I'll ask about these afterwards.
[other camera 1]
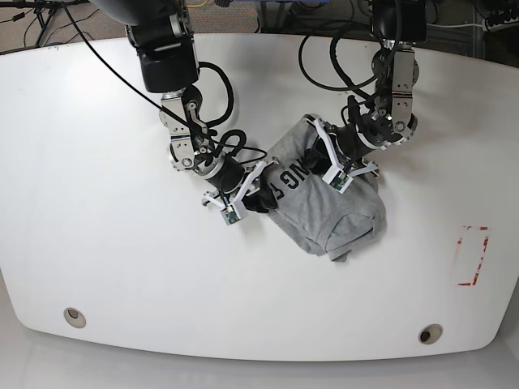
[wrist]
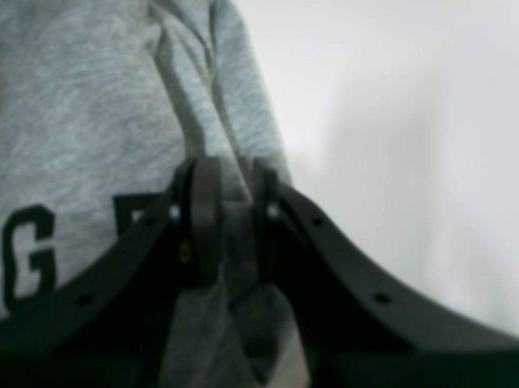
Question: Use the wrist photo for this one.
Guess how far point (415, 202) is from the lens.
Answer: 118 millimeters

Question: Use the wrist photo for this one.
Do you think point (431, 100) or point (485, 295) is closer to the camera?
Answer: point (485, 295)

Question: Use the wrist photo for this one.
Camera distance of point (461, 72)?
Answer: 137 millimeters

